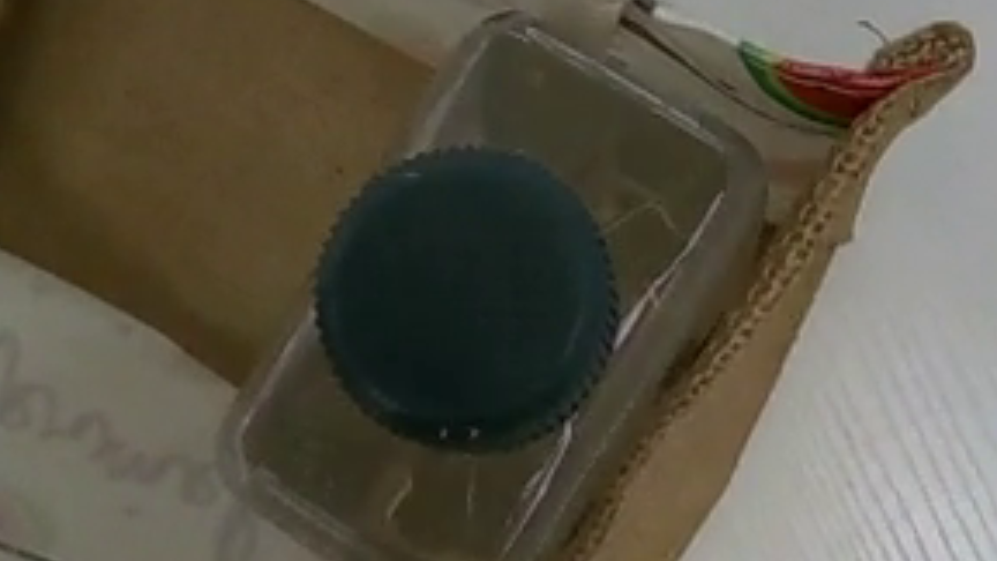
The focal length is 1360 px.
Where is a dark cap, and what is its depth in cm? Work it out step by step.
Pixel: (465, 282)
Opposite edges: (316, 299), (614, 299)
Span in the image = 614 - 316 = 298 px
Real span ~ 3.6 cm
Distance = focal length * real span / span in the image = 1360 * 3.6 / 298 = 16.4 cm
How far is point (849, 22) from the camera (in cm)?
33.3
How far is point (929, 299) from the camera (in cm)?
33.0
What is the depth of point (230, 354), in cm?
34.3
